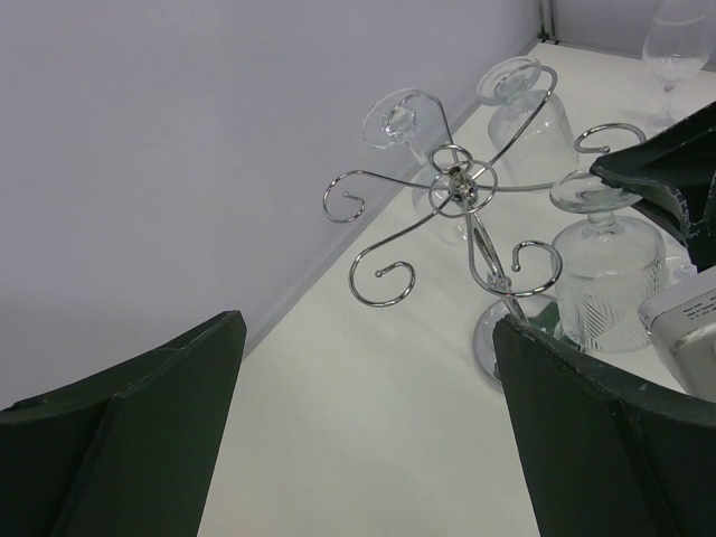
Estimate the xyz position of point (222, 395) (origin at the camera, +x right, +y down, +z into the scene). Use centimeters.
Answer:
(-4.2, 3.7, 12.9)

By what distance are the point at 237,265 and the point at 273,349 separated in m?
0.159

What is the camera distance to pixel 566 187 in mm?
276

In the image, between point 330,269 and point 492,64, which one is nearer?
point 330,269

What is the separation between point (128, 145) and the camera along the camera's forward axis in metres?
0.533

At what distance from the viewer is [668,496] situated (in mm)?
63

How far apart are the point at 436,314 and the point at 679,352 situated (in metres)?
0.521

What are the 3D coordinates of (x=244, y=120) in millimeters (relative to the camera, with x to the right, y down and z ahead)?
(-167, -209, 610)

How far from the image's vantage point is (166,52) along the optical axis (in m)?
0.511

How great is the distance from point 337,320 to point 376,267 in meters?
0.113

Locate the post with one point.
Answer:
(483, 241)

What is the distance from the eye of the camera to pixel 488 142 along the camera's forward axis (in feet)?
2.616

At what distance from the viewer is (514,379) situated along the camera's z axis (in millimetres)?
129

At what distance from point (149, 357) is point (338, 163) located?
2.223 ft

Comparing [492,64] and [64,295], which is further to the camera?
[492,64]

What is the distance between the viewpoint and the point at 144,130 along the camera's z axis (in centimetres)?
53.7

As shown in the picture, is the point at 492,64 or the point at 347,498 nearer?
the point at 347,498

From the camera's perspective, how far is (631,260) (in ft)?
0.866
